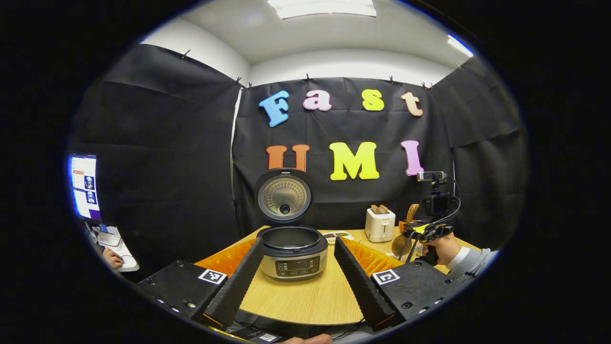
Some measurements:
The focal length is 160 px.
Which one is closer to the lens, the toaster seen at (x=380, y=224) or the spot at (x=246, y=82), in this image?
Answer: Closer: the toaster seen at (x=380, y=224)
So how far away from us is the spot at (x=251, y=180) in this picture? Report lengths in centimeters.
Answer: About 107.3 centimeters.
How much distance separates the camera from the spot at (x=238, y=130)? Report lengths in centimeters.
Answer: Roughly 112.8 centimeters from the viewpoint.
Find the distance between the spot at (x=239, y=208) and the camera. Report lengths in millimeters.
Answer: The camera is 1079 millimeters from the spot at (x=239, y=208).
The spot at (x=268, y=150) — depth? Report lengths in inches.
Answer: I'd say 42.7 inches.
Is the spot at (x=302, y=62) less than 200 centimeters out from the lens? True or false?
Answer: true
